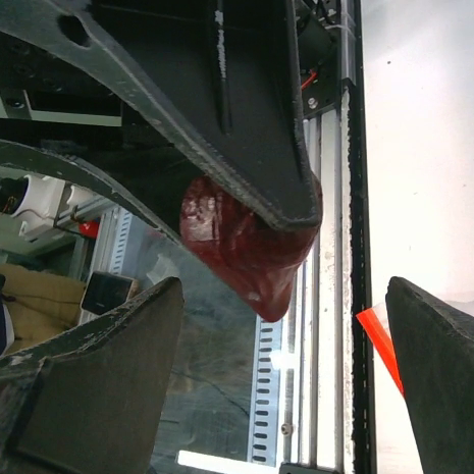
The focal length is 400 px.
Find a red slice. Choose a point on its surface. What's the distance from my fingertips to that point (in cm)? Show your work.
Where the fingertips would meet: at (283, 285), depth ≈ 14.9 cm
Red slice: at (255, 258), depth ≈ 12.0 cm
Ahead = object depth - fingertip depth = 12.0 - 14.9 = -2.9 cm
Right of the fingertips ≈ -0.8 cm
Down from the fingertips ≈ -1.1 cm
Total distance = sqrt(ahead^2 + right^2 + down^2) = sqrt((-2.9)^2 + (-0.8)^2 + (-1.1)^2) = 3.2 cm
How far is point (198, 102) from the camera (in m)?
0.110
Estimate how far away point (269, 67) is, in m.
0.126
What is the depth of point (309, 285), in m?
0.452
